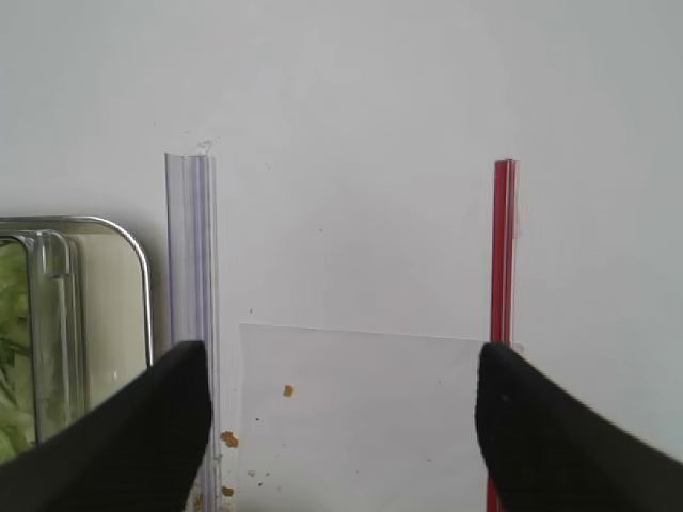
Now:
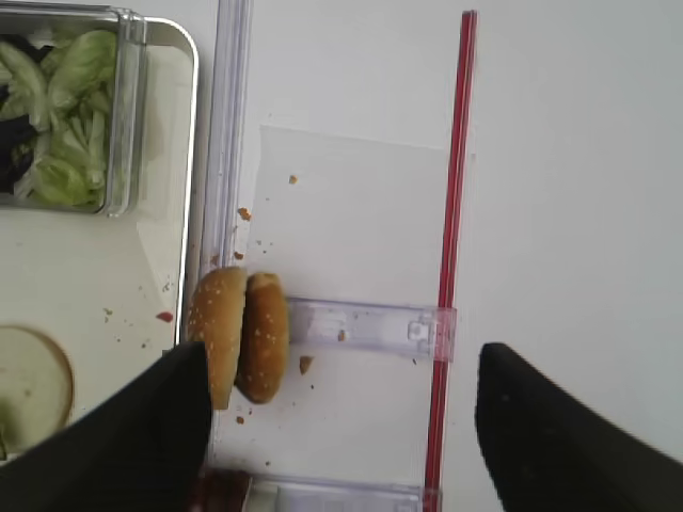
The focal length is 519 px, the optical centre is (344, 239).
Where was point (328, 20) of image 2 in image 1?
[317, 183]
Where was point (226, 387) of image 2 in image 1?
out of view
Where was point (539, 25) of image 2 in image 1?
[601, 171]
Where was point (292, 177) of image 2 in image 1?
[288, 388]
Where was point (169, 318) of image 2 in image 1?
out of view
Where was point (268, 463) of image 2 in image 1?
out of view
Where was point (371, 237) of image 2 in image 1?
[395, 456]
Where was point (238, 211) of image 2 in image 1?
[221, 437]
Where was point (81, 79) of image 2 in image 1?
out of view
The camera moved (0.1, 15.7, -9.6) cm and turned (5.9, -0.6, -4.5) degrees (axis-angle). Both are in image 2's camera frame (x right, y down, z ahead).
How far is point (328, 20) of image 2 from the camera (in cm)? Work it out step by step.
Same point in image 1: (317, 183)
Lens distortion: small
Corrected for the turn = (317, 183) rotated by (-5.9, 0.6, 4.5) degrees = (325, 235)
Shift in y = 235 - 20 = 215 px
Pixels from centre = 235 - 239 = -4 px
Depth = (focal length × move down - pixels from centre × move ahead) / shift = (519 × 15.7 - (-4) × (-9.6)) / 215 = (8148.3 - 38.4) / 215 = 8109.9 / 215 = 37.7 cm
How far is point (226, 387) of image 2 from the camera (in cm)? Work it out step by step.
Same point in image 1: out of view, so can't triangulate
Depth ≈ 28.4 cm
